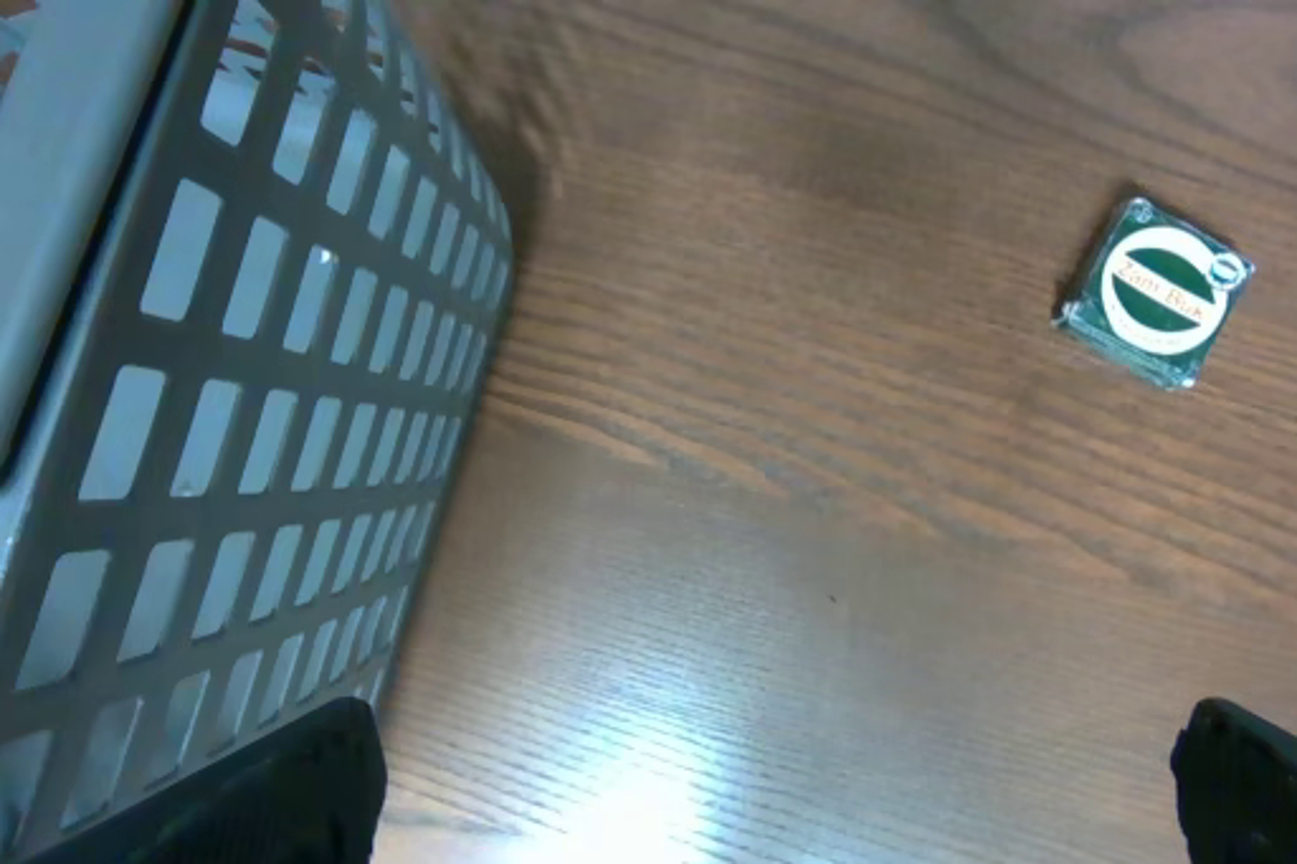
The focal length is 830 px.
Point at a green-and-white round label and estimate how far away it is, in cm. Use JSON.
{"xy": [1166, 277], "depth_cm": 35.7}
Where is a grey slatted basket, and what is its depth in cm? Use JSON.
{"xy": [226, 330], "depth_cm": 18.2}
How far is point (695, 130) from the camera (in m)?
0.390
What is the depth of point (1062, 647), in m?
0.376
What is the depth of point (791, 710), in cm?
37.8
